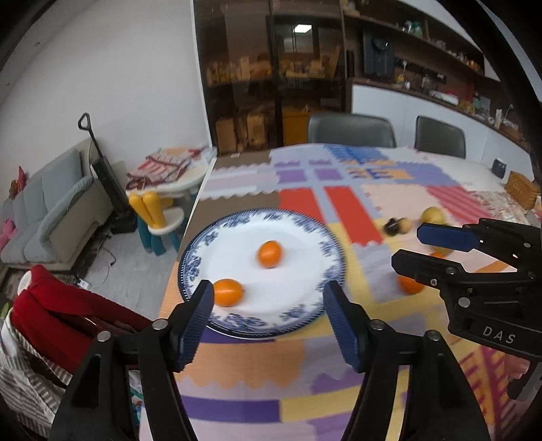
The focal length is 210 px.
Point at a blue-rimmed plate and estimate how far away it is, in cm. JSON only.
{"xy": [281, 300], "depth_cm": 22.9}
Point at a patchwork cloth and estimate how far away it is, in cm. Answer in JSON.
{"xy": [290, 386], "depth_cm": 15.6}
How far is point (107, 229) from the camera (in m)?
1.602
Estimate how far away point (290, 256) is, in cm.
28.1
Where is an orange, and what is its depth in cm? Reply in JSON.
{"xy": [228, 290], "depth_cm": 21.5}
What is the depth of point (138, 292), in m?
1.093
